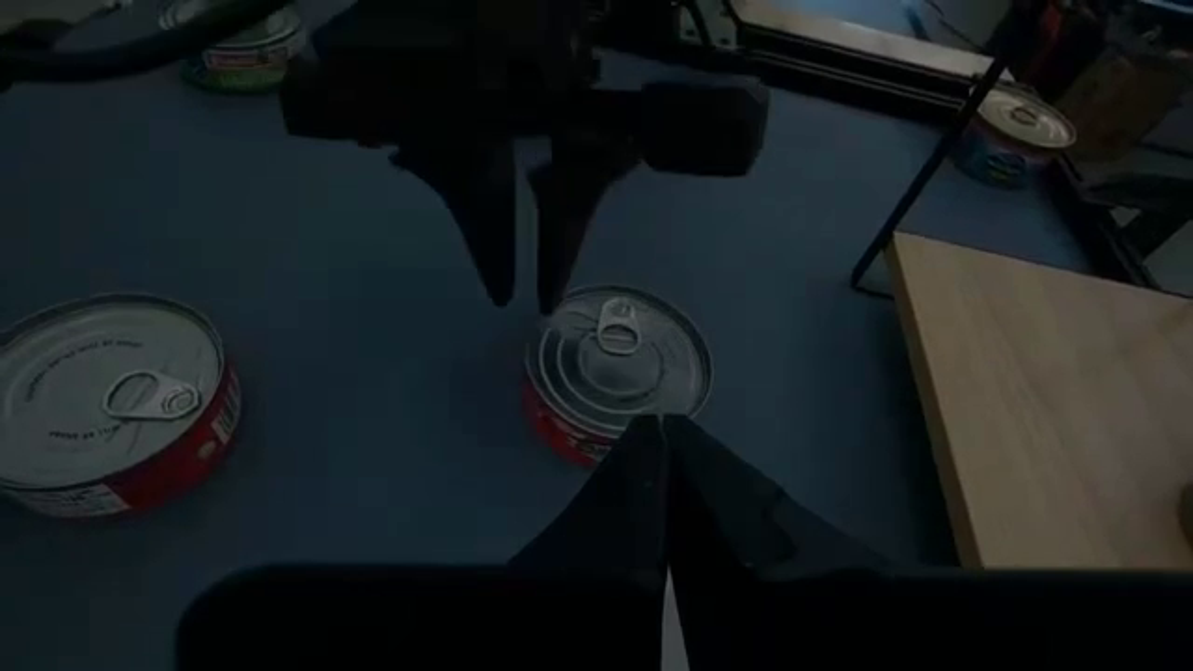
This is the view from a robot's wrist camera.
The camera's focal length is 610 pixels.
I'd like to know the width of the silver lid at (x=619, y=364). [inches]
Roughly 3.2 in.

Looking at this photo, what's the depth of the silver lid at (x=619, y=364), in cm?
Roughly 27.2 cm.

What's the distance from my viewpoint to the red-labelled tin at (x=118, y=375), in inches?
Roughly 9.0 in.

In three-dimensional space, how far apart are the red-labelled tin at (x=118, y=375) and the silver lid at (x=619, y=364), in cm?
Roughly 19.6 cm.

